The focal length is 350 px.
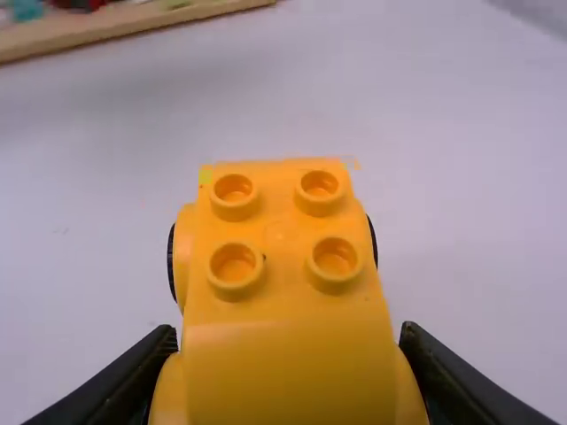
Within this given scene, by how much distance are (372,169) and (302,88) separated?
10.4cm

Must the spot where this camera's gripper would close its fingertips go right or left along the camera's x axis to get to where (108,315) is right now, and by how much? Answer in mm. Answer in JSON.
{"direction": "left", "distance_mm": 86}

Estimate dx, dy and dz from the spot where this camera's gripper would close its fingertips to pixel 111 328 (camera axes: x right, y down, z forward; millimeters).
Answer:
(-83, 18, 68)

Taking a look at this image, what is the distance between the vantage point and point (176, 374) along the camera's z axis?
6.7cm

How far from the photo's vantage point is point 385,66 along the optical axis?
0.956ft

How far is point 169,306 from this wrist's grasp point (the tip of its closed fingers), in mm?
93

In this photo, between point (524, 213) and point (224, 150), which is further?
point (224, 150)

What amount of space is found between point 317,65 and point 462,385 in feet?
0.95

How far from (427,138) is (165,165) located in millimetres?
177

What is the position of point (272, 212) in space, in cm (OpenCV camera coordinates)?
(-0.2, -0.1, 6.6)

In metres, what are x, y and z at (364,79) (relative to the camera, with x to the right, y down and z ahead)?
(0.065, -0.112, 0.282)

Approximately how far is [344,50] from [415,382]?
12.28 inches

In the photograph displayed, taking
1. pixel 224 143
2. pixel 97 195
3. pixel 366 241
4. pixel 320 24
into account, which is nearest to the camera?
pixel 366 241

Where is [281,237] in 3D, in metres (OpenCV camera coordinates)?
(-0.001, 0.004, 0.063)

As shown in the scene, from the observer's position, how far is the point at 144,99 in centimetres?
28.4

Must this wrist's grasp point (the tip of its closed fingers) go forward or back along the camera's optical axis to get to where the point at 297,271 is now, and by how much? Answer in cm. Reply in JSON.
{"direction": "back", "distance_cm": 3.6}

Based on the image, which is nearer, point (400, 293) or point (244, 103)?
point (400, 293)

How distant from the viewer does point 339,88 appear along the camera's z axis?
0.902ft

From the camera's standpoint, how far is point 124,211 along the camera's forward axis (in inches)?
8.22

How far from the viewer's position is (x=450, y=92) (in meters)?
0.26

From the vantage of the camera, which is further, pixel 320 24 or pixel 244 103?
pixel 320 24

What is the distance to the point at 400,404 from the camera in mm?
65

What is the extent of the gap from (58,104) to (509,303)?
347mm

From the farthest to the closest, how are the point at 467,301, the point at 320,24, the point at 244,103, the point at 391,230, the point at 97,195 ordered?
the point at 320,24 → the point at 244,103 → the point at 97,195 → the point at 391,230 → the point at 467,301

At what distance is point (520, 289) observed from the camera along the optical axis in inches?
6.38

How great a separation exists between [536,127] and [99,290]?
11.38 inches

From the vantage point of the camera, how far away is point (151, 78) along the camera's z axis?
12.00 inches
